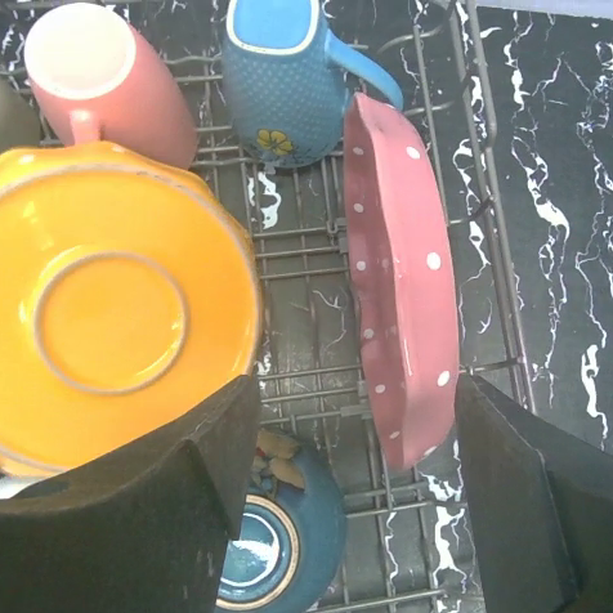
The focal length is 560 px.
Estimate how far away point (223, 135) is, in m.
0.414
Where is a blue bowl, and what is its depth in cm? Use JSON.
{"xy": [285, 554], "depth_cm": 29.8}
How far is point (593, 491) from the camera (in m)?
0.068
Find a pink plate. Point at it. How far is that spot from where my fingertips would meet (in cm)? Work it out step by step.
Where the fingertips would meet: pixel (357, 386), depth ≈ 14.9 cm
Pink plate: pixel (398, 245), depth ≈ 20.9 cm
Forward = object depth - fingertip depth = 20.9 - 14.9 = 6.0 cm
Right of the fingertips ≈ 1.5 cm
Down from the fingertips ≈ -4.5 cm
Straight-line distance = √(forward² + right² + down²) = √(6.0² + 1.5² + (-4.5)²) = 7.6 cm
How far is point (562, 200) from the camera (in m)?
0.431
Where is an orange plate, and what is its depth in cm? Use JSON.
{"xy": [72, 314], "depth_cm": 28.4}
